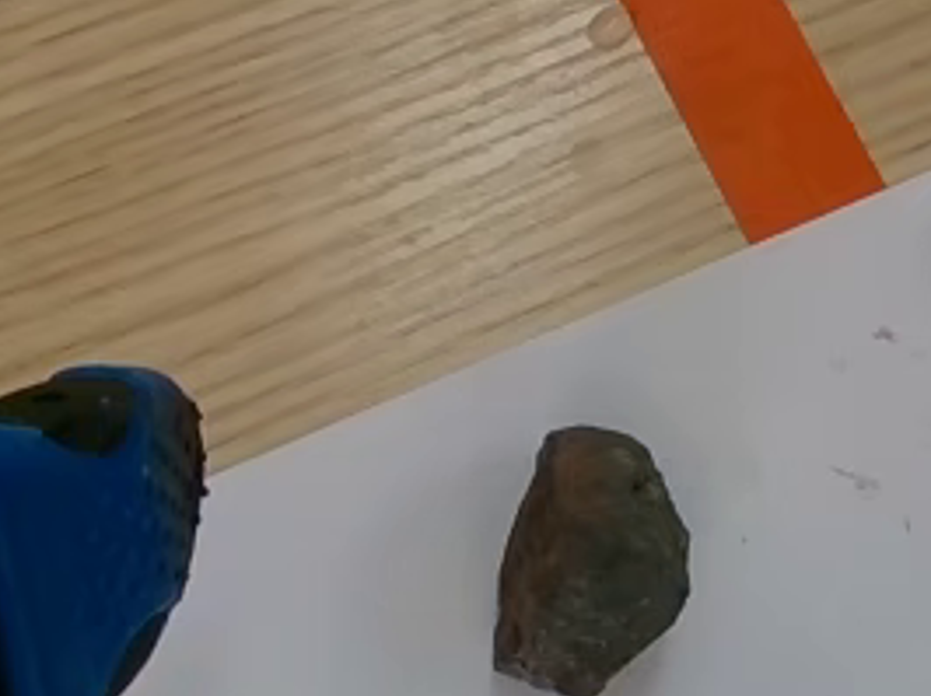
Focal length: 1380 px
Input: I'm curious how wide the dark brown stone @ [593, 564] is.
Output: approximately 1.9 centimetres
